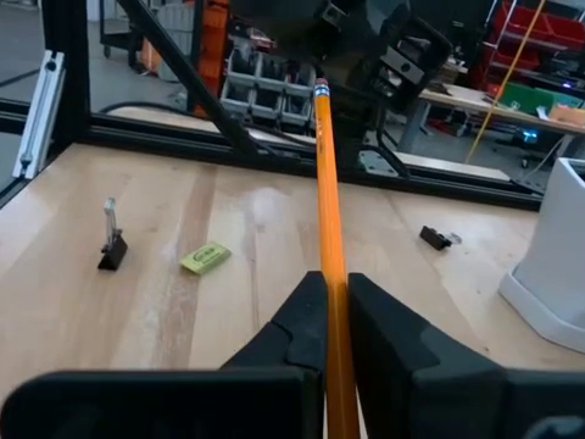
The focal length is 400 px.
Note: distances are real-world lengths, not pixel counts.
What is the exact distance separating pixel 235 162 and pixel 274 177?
56 mm

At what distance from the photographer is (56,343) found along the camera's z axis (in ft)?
0.810

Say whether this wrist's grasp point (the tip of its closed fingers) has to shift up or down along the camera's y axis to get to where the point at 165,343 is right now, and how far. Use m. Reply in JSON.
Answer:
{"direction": "down", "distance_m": 0.064}

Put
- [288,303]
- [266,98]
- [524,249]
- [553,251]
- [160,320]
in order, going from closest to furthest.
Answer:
[288,303], [160,320], [553,251], [524,249], [266,98]

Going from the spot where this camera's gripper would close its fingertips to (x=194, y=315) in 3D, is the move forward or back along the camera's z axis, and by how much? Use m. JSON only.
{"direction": "forward", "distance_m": 0.183}

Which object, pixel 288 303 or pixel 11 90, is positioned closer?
pixel 288 303

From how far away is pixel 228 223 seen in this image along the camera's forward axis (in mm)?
412

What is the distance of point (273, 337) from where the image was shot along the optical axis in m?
0.068

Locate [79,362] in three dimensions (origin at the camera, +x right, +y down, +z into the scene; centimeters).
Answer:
(-12.9, 8.7, 23.8)

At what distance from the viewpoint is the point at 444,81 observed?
2.575m

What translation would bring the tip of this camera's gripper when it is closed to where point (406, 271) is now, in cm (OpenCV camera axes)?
(10.5, 3.4, 29.3)

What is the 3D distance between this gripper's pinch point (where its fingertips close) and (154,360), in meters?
0.187

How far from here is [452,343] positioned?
0.066 meters

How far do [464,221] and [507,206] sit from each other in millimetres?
130

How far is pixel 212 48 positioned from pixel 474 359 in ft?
7.926

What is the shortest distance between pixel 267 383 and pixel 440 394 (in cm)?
2.6

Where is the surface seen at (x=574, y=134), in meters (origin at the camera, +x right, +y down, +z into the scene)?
(1.663, -0.500, 2.291)

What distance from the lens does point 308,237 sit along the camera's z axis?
1.378 feet

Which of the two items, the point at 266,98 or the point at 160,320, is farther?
the point at 266,98

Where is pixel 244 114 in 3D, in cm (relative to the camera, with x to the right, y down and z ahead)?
(-25.7, -56.2, 210.5)

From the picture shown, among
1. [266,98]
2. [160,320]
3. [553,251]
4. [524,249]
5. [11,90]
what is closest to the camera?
[160,320]

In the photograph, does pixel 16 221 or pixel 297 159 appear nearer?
pixel 16 221

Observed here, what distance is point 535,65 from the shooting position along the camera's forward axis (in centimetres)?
433.4

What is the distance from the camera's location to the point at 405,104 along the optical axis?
287mm

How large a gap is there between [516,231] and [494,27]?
471.2 centimetres

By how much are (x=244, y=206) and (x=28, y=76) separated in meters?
3.325

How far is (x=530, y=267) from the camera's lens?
14.39 inches
